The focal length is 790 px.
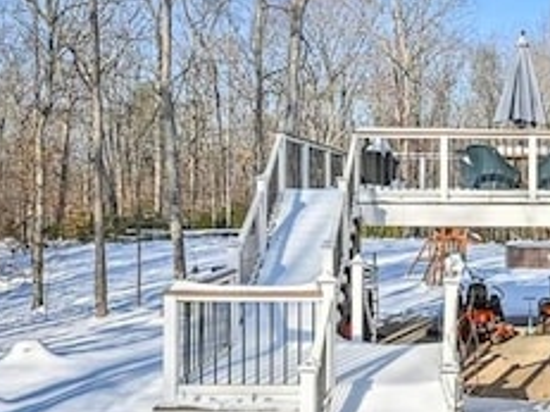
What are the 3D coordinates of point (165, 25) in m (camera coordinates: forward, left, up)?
(16.52, 2.02, 3.57)

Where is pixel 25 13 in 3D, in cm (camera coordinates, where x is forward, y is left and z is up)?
(2426, 667, 537)

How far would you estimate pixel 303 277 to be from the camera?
835cm

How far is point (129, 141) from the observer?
43031 millimetres

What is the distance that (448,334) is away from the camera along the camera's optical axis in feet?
19.6

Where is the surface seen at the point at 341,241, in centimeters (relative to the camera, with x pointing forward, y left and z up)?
(859, -74, -39)

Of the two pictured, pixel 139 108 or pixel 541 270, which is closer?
pixel 541 270

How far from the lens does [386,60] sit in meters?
37.5

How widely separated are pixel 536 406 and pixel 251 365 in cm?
249

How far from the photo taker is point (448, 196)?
1031 cm

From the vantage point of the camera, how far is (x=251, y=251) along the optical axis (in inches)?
330

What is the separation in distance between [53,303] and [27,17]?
9033mm

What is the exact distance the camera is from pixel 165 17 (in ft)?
54.3

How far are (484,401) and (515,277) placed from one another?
1769cm

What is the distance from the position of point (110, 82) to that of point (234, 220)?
8181mm

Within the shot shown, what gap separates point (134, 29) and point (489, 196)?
69.7ft

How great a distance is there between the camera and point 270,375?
20.2ft

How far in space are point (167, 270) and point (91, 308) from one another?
672 centimetres

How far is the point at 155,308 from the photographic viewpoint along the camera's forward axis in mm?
17642
